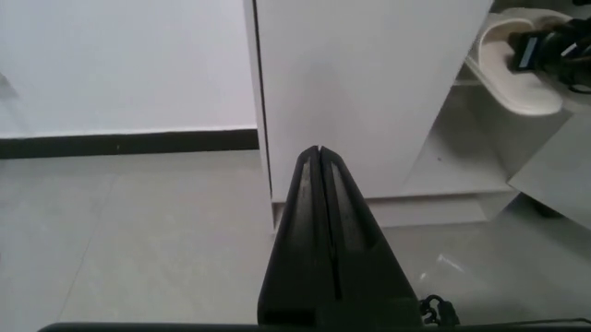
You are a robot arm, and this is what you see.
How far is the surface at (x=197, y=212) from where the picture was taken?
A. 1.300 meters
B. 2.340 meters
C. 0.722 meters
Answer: C. 0.722 meters
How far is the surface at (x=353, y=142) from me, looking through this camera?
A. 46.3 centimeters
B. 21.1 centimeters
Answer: A. 46.3 centimeters
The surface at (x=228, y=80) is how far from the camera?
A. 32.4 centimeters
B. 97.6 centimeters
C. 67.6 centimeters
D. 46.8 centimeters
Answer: C. 67.6 centimeters
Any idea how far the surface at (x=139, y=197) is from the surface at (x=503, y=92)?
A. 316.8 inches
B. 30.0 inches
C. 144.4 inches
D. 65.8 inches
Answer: B. 30.0 inches
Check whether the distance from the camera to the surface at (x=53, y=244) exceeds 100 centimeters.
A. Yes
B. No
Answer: B. No
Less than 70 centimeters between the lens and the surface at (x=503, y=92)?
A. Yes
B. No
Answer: A. Yes
